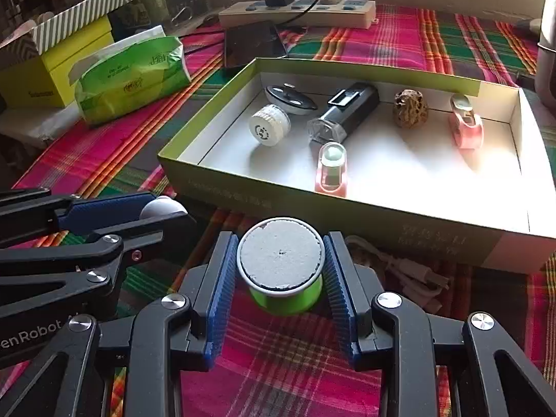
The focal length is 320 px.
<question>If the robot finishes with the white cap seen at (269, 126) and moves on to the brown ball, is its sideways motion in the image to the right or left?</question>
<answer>Right</answer>
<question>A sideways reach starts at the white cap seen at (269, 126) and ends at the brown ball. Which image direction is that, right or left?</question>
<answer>Right</answer>
